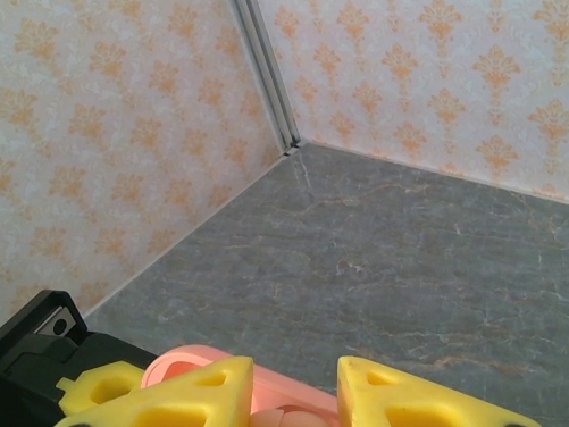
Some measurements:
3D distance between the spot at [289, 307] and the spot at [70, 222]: 37.7 centimetres
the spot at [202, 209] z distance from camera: 85.0 centimetres
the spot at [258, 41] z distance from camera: 80.2 centimetres
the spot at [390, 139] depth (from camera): 74.0 centimetres
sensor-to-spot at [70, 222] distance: 69.2 centimetres
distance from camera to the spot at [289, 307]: 55.5 centimetres
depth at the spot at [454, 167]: 67.6 centimetres
